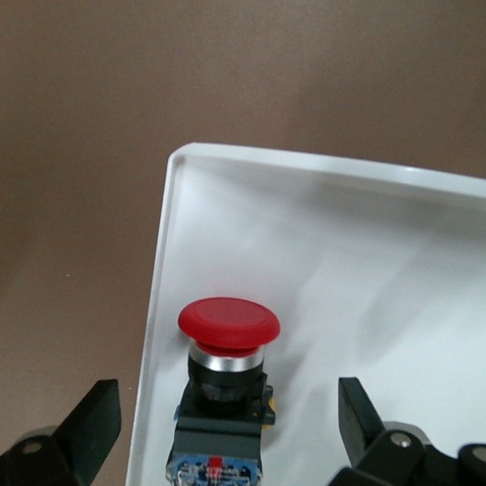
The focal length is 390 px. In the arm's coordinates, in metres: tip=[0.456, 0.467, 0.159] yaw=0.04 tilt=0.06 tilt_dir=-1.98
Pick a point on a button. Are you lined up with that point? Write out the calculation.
Button: pixel (227, 376)
Spot straight below the gripper: (228, 387)
Error right in the picture ≈ 0.002 m
Error up in the picture ≈ 0.016 m
Picture right, in the arm's axes = (cos(yaw), sin(yaw)) = (cos(0.04), sin(0.04)) = (0.999, 0.040)
Picture up, in the arm's axes = (-sin(yaw), cos(yaw)) = (-0.040, 0.999)
Move = error right · picture right + error up · picture up = 0.002 · (0.999, 0.040) + 0.016 · (-0.040, 0.999) = (0.001, 0.016) m
Target = tip + move = (0.456, 0.467) + (0.001, 0.016) = (0.457, 0.483) m
Distance to move = √(0.001² + 0.016²) = 0.016 m
Lined up (within 0.02 m)? 0.016 < 0.02, so yes
